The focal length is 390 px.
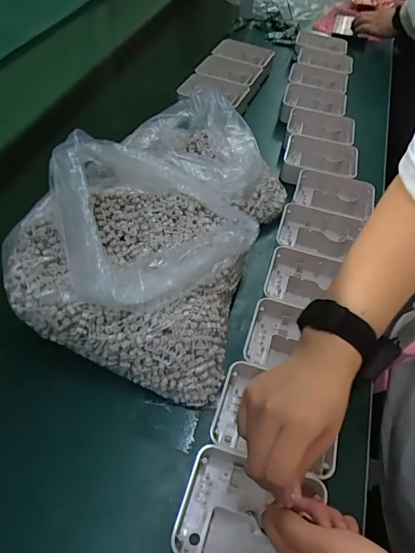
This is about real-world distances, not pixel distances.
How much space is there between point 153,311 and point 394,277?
0.23 metres

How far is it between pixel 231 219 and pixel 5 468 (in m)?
0.42

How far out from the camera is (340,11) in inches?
47.52

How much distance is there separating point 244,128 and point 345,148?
199 mm

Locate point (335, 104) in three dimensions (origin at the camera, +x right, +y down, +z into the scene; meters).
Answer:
(0.261, -0.348, 0.803)

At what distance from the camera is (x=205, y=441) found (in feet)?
1.35

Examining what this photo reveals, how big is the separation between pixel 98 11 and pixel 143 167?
910 mm

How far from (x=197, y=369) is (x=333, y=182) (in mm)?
417

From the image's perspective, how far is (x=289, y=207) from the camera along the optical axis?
60.4 centimetres

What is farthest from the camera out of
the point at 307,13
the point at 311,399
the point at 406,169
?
the point at 307,13

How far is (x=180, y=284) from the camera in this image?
414 mm

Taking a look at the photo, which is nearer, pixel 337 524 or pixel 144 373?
pixel 337 524

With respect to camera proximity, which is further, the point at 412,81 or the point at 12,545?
the point at 412,81

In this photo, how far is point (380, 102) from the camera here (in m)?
1.19

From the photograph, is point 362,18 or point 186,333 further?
point 362,18

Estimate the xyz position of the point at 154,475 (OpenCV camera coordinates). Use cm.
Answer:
(-5.5, 20.8, 38.9)

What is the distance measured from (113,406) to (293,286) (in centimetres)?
28.0

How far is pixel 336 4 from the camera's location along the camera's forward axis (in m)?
1.23

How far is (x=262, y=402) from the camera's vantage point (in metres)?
0.27

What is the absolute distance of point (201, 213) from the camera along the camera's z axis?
532mm

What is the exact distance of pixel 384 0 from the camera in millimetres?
1250

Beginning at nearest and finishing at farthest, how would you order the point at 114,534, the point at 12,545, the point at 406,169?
1. the point at 406,169
2. the point at 114,534
3. the point at 12,545

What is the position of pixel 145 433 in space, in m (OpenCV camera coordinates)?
(-0.068, 0.173, 0.416)
